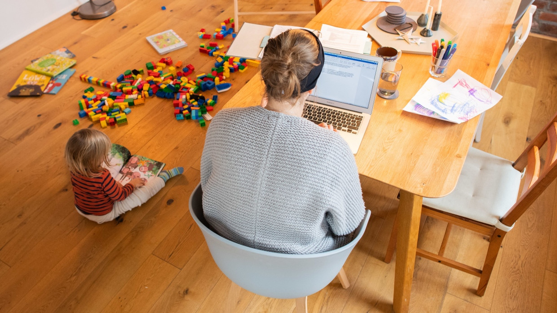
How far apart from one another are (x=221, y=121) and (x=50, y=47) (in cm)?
280

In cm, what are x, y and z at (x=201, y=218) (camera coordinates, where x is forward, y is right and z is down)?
(130, -25, 20)

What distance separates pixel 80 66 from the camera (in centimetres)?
303

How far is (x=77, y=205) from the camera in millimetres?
2025

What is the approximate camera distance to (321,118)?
1517 millimetres

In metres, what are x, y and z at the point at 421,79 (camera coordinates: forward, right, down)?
(1.67, 0.60, -0.32)

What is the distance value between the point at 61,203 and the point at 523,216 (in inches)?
95.9

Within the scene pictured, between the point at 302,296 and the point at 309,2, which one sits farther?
the point at 309,2

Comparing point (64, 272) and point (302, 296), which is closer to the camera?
point (302, 296)

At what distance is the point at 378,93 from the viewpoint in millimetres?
1602

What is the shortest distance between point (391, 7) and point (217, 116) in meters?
1.22

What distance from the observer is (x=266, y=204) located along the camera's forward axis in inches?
42.4

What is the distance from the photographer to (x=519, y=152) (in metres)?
2.36

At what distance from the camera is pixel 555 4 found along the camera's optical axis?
9.76 ft

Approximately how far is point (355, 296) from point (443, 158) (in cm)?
79

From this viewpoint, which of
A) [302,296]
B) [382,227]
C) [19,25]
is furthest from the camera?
[19,25]

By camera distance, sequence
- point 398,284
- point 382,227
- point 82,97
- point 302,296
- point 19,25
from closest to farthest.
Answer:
point 302,296, point 398,284, point 382,227, point 82,97, point 19,25

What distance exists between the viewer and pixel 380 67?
1402mm

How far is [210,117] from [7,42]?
2.00m

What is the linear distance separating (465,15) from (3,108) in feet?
9.61

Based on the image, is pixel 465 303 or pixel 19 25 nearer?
pixel 465 303

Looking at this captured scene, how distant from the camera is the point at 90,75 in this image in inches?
116

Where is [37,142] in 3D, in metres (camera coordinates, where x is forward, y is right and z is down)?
(2.51, -1.51, -0.09)
